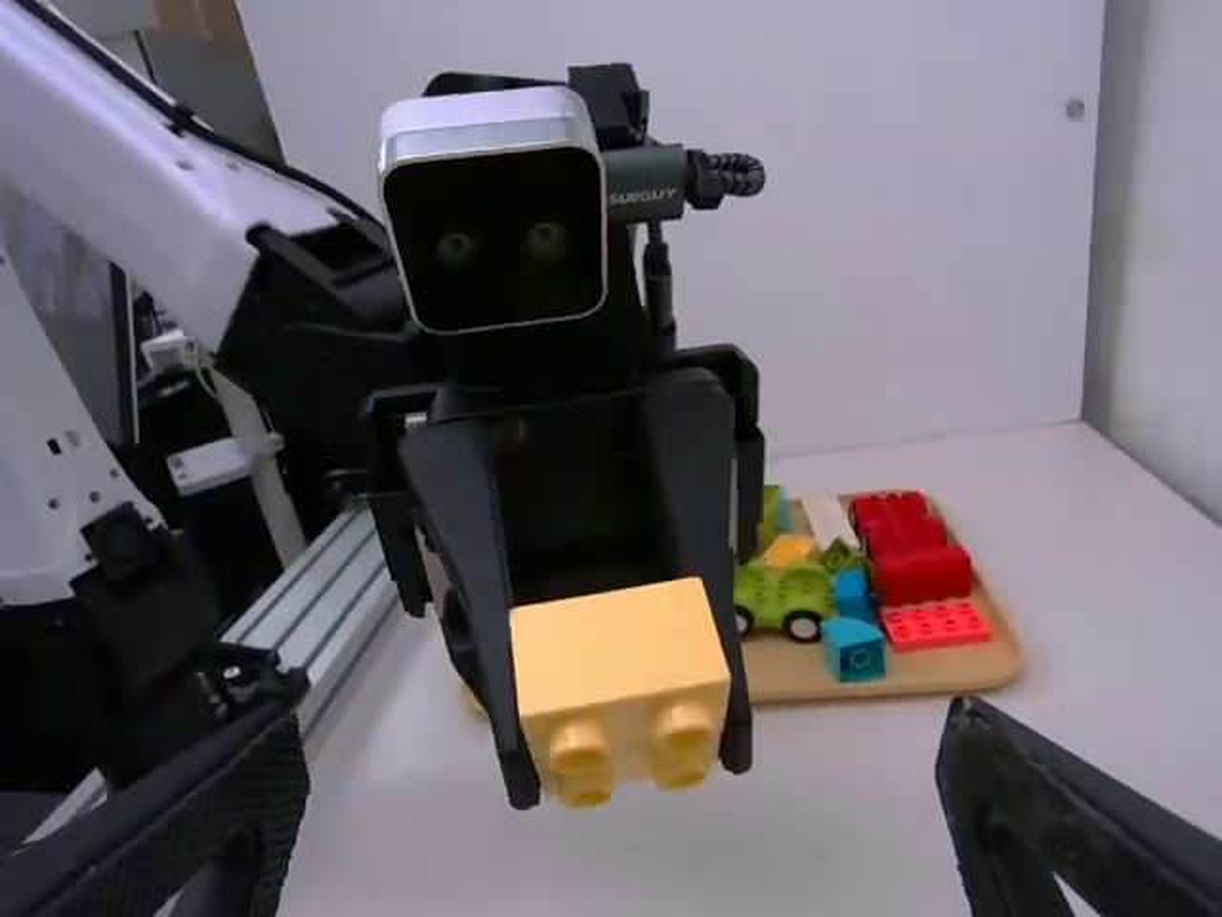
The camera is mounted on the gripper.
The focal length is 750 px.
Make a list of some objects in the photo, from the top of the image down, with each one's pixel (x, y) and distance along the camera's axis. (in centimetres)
- red toy block: [913, 556]; 54.6 cm
- green toy block: [837, 556]; 58.0 cm
- green toy block: [806, 583]; 54.7 cm
- blue toy block: [850, 591]; 52.0 cm
- red toy block: [955, 623]; 50.2 cm
- blue toy block: [854, 650]; 47.6 cm
- wooden tray: [779, 669]; 50.7 cm
- yellow toy block: [613, 688]; 10.9 cm

